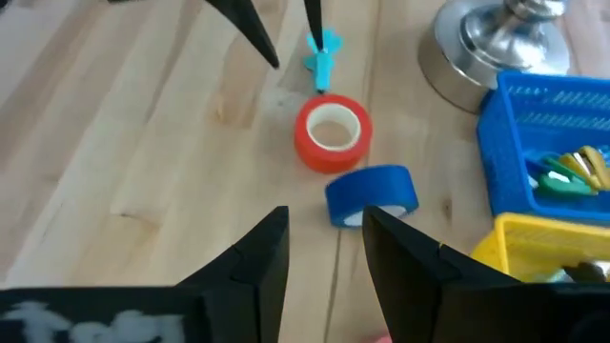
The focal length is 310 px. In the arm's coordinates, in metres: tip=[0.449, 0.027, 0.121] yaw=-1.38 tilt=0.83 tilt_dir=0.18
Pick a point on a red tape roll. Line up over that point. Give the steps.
Red tape roll: at (329, 158)
Where the gripper would land: (316, 276)
Error right in the image ~ 0.010 m
Error up in the image ~ 0.082 m
Image right, in the arm's axes = (cos(yaw), sin(yaw)) = (cos(-1.38), sin(-1.38)) = (0.190, -0.982)
Image up, in the arm's axes = (-sin(yaw), cos(yaw)) = (0.982, 0.190)
Move = error right * image right + error up * image up = 0.010 * (0.190, -0.982) + 0.082 * (0.982, 0.190) = (0.082, 0.006) m
Target = tip + move = (0.449, 0.027) + (0.082, 0.006) = (0.531, 0.033) m
Length of the move = sqrt(0.082**2 + 0.006**2) = 0.082 m
Lined up already (within 0.02 m)? 0.082 >= 0.02, so no
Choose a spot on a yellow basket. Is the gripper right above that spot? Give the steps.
Yellow basket: at (532, 244)
Where the gripper would land: (316, 276)
Error right in the image ~ 0.149 m
Error up in the image ~ 0.018 m
Image right, in the arm's axes = (cos(yaw), sin(yaw)) = (cos(-1.38), sin(-1.38)) = (0.190, -0.982)
Image up, in the arm's axes = (-sin(yaw), cos(yaw)) = (0.982, 0.190)
Move = error right * image right + error up * image up = 0.149 * (0.190, -0.982) + 0.018 * (0.982, 0.190) = (0.046, -0.143) m
Target = tip + move = (0.449, 0.027) + (0.046, -0.143) = (0.495, -0.116) m
Length of the move = sqrt(0.046**2 + (-0.143)**2) = 0.150 m
Lined up (within 0.02 m)? 0.150 >= 0.02, so no
